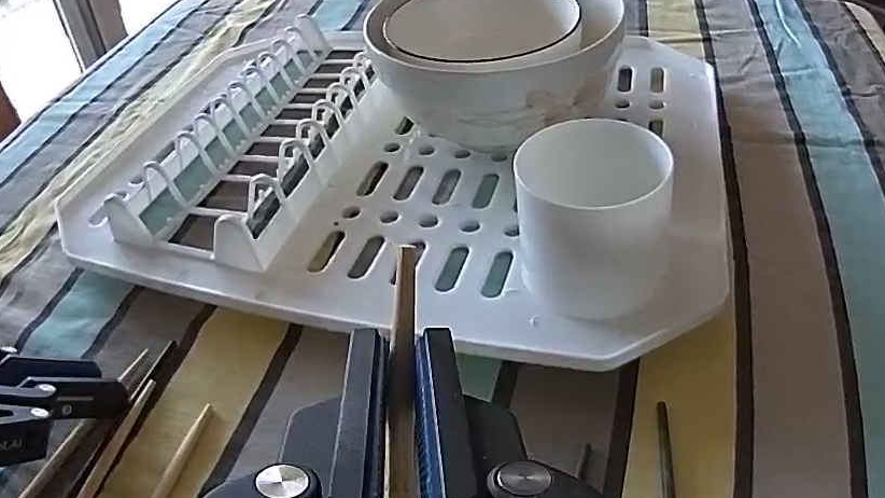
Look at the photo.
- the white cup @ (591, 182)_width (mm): 61
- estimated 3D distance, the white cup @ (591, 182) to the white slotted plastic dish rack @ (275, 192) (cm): 17.6
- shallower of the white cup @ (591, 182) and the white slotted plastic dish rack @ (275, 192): white cup
